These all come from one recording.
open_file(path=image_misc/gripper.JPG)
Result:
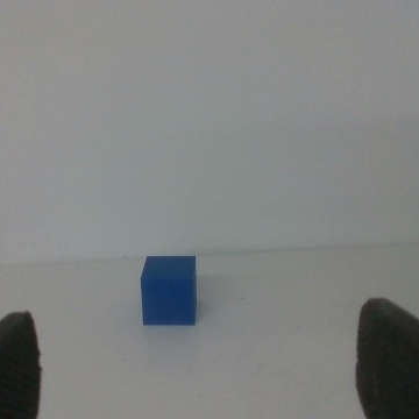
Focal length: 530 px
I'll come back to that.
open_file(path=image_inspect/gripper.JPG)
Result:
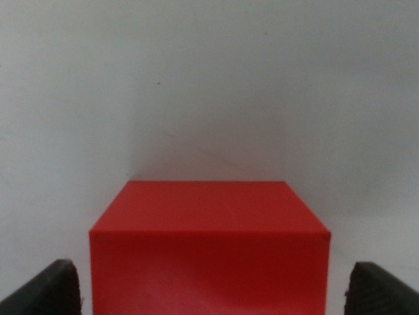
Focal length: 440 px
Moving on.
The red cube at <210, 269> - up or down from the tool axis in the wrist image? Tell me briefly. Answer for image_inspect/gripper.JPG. Up, in the camera frame.
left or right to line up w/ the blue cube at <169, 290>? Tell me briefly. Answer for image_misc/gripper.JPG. I'd say left.
